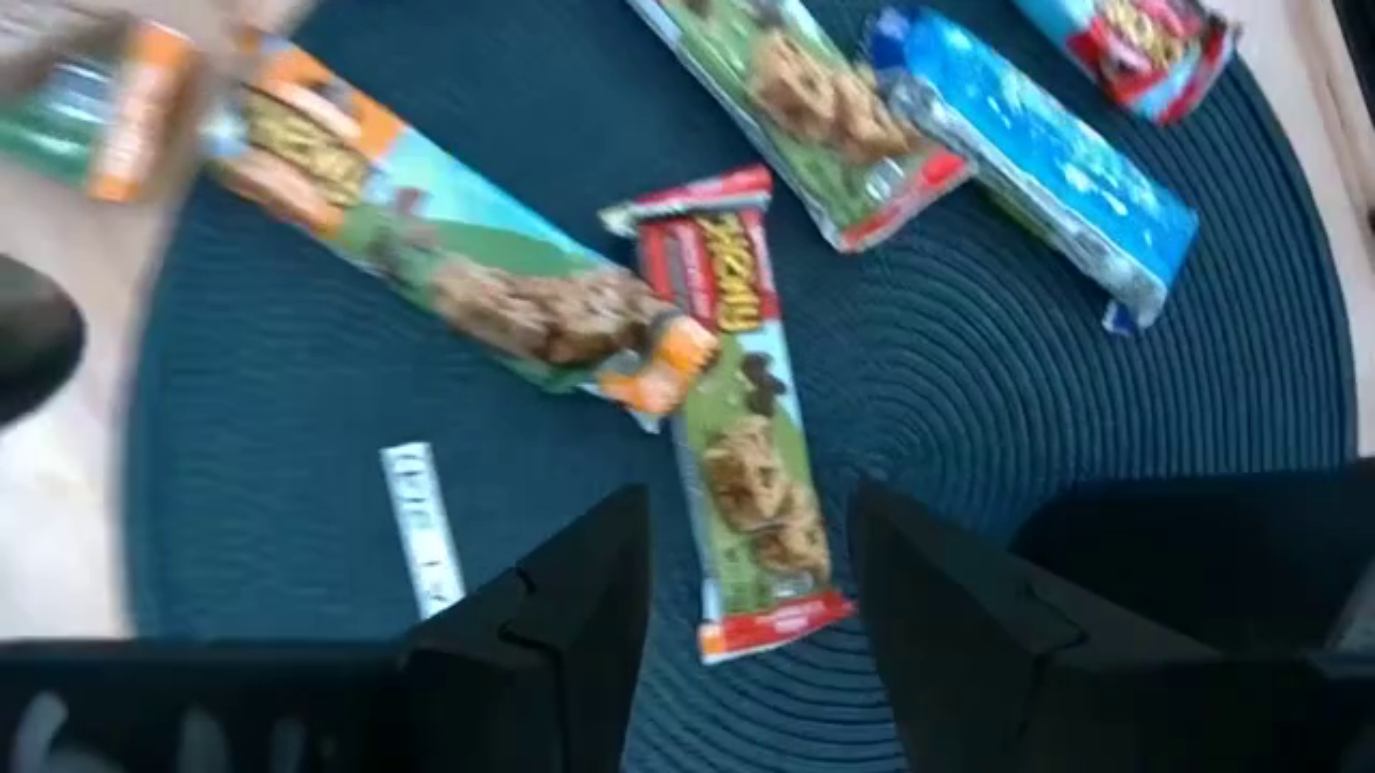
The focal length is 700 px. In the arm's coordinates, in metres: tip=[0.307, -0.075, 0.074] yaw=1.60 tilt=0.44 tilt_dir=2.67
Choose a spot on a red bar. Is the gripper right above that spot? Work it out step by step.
Red bar: at (742, 419)
Where the gripper would land: (670, 478)
Gap right in the picture ≈ 0.016 m
Gap up in the picture ≈ 0.015 m
Picture right, in the arm's axes = (cos(yaw), sin(yaw)) = (cos(1.60), sin(1.60)) = (-0.029, 1.000)
Picture up, in the arm's axes = (-sin(yaw), cos(yaw)) = (-1.000, -0.029)
Move = gap right × picture right + gap up × picture up = 0.016 × (-0.029, 1.000) + 0.015 × (-1.000, -0.029) = (-0.015, 0.016) m
New position = tip + move = (0.307, -0.075) + (-0.015, 0.016) = (0.292, -0.059) m
Distance to move = √((-0.015)² + 0.016²) = 0.022 m
Lined up (within 0.02 m)? 0.022 ≥ 0.02, so no
